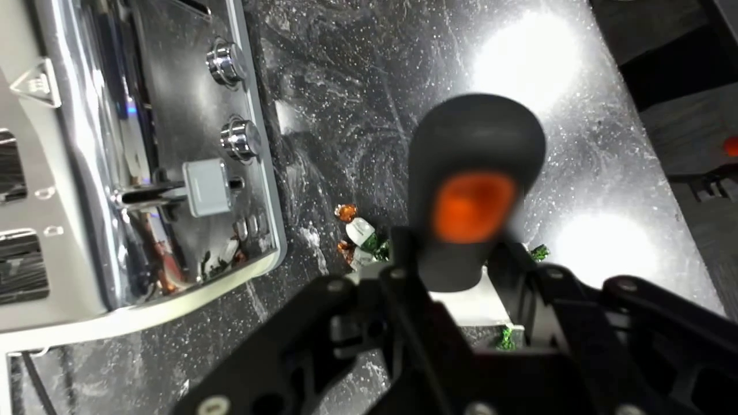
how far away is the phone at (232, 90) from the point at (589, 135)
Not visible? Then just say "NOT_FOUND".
NOT_FOUND
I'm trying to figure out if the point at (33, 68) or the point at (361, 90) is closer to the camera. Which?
Going with the point at (33, 68).
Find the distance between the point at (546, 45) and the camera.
The point at (546, 45) sits about 0.336 m away.
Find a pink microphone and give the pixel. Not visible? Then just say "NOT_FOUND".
NOT_FOUND
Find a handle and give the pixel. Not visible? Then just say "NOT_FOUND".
(478, 138)
